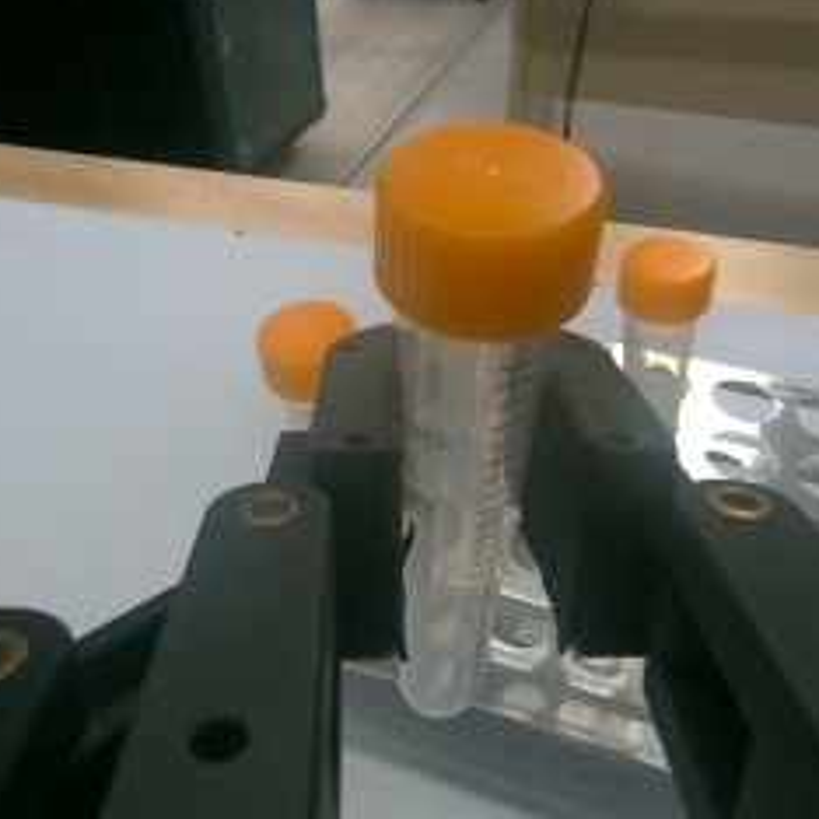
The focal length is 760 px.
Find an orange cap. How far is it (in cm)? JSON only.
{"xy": [491, 197], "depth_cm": 6.1}
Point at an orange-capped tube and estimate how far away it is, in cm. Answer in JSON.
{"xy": [666, 274], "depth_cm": 16.7}
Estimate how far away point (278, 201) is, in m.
0.508
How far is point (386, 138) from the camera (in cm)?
212.7
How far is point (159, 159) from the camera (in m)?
1.525
